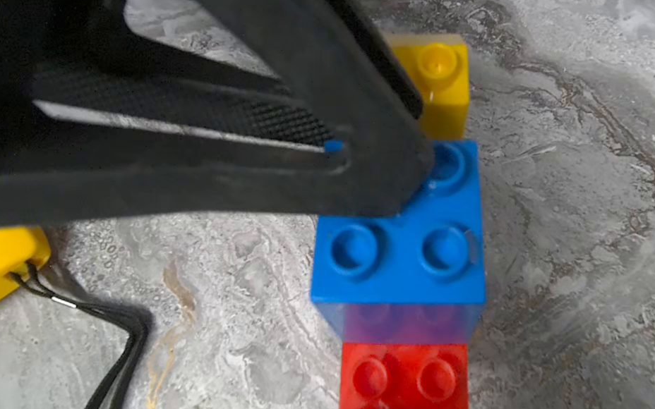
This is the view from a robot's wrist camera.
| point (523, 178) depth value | 23 centimetres |
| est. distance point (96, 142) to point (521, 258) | 19 centimetres |
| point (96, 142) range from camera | 8 centimetres |
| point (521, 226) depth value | 22 centimetres |
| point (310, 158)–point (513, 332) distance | 16 centimetres |
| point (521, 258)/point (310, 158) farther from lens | point (521, 258) |
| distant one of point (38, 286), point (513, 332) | point (38, 286) |
